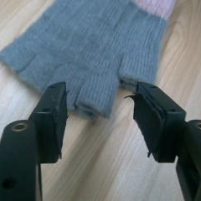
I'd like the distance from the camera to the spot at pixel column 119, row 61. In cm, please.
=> The spot at pixel column 119, row 61 sits about 15.3 centimetres away.
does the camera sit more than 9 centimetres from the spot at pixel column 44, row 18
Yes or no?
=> yes
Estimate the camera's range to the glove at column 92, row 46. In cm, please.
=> About 15.6 centimetres.
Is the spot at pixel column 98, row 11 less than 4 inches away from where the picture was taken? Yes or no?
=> no
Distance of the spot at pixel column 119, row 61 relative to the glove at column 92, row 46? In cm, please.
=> Around 2.7 centimetres, point to point.
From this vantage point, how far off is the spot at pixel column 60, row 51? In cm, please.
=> Close to 15.0 centimetres.
